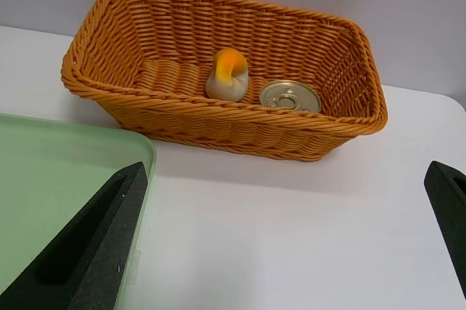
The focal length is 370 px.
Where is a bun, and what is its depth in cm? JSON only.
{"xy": [227, 74], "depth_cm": 39.8}
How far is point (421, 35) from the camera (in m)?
0.469
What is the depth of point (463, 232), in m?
0.101
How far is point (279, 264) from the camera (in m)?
0.328
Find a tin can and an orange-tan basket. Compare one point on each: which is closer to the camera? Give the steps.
Tin can: at (290, 94), depth ≈ 40.0 cm
Orange-tan basket: at (238, 134), depth ≈ 36.1 cm
Compare the depths: 36.1 < 40.0
Answer: orange-tan basket
